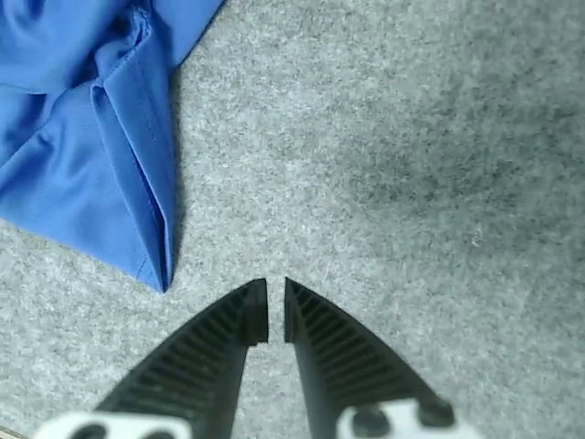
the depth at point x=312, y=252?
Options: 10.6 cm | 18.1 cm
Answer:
18.1 cm
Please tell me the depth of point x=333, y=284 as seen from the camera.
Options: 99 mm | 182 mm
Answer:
182 mm
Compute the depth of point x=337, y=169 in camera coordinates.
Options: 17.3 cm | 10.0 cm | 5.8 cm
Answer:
17.3 cm
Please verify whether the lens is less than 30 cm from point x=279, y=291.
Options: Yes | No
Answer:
Yes
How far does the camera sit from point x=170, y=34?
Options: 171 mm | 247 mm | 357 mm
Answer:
171 mm
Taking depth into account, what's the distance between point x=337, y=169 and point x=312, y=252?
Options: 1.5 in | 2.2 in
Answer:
1.5 in
